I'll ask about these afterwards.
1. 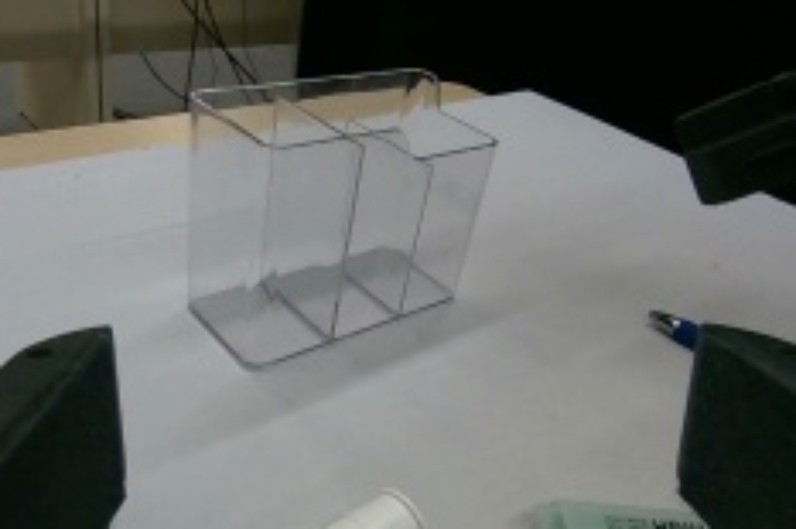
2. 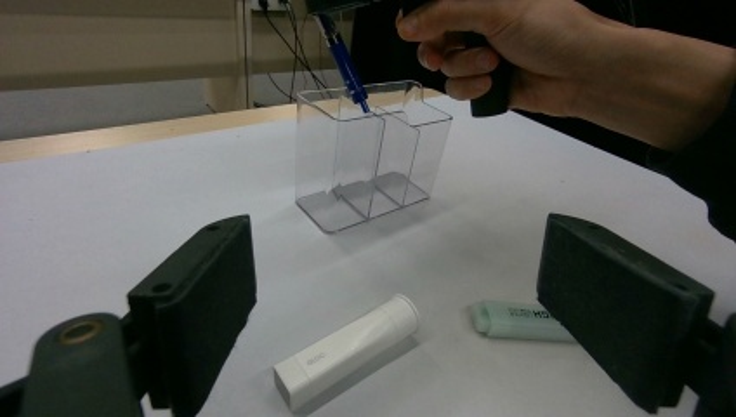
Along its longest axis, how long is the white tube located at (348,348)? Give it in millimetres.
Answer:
Roughly 88 mm at its longest.
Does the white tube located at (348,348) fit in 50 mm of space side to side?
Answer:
yes
